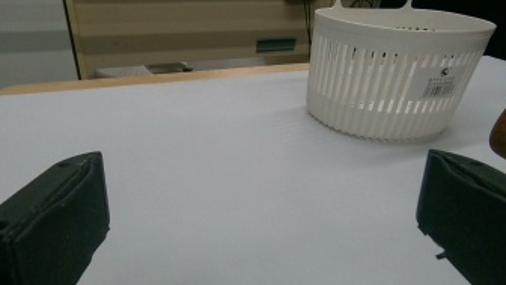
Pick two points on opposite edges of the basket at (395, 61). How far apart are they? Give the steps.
Actual size: about 15.0 cm
Opposite edges: (315, 19), (464, 91)
Apparent size = sqrt((464 - 315)^2 + (91 - 19)^2) = 165 px
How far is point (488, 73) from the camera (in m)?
0.510
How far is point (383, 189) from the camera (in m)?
0.242
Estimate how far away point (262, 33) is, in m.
1.556
